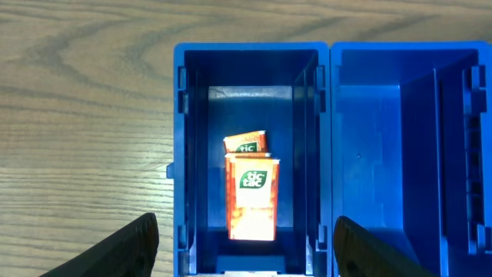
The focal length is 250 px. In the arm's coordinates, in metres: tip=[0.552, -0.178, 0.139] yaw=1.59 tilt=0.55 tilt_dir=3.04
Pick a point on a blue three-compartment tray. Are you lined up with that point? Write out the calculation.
Blue three-compartment tray: pixel (367, 110)
Where the gripper would land: (239, 196)
Error right in the picture ~ 0.116 m
Error up in the picture ~ 0.074 m
Picture right, in the arm's axes = (cos(yaw), sin(yaw)) = (cos(1.59), sin(1.59)) = (-0.019, 1.000)
Picture up, in the arm's axes = (-sin(yaw), cos(yaw)) = (-1.000, -0.019)
Move = error right * picture right + error up * picture up = 0.116 * (-0.019, 1.000) + 0.074 * (-1.000, -0.019) = (-0.076, 0.115) m
Target = tip + move = (0.552, -0.178) + (-0.076, 0.115) = (0.476, -0.063) m
Length of the move = sqrt((-0.076)**2 + 0.115**2) = 0.138 m
Lined up (within 0.02 m)? 0.138 >= 0.02, so no
